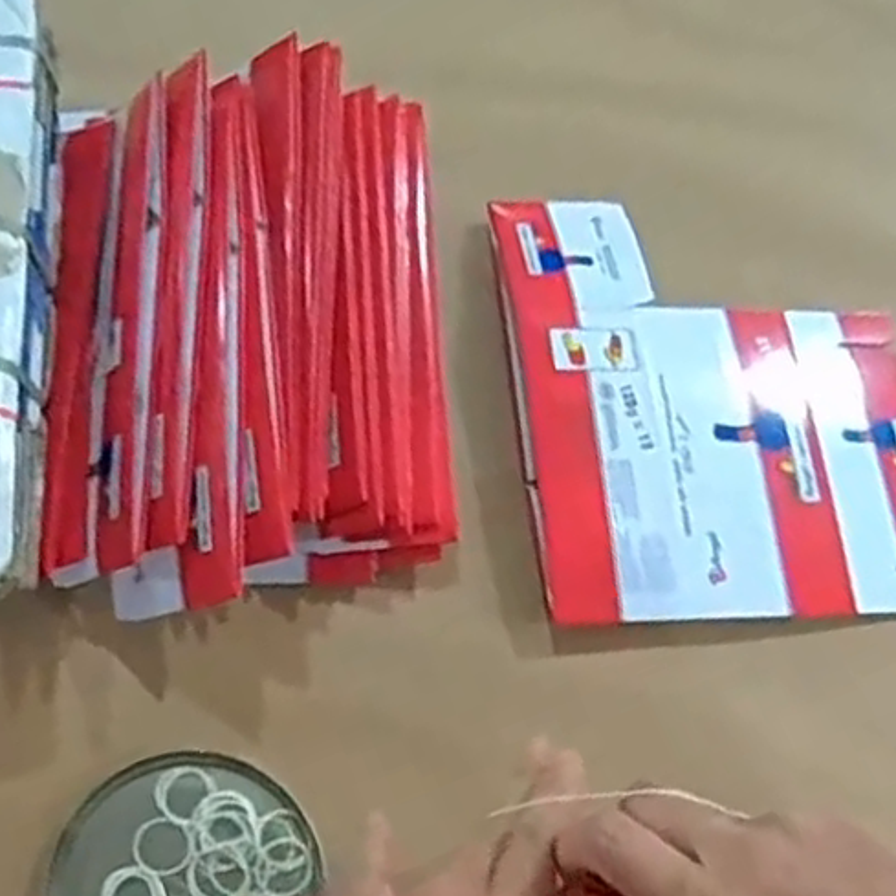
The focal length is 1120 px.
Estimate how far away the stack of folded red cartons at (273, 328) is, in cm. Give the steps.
Endpoints: (199, 51), (195, 609)
True span ≈ 38.1 cm
Span in the image = √((199 − 195)² + (609 − 51)²) = 558 px
Distance = focal length × true span / span in the image = 1120 × 38.1 / 558 = 76.5 cm
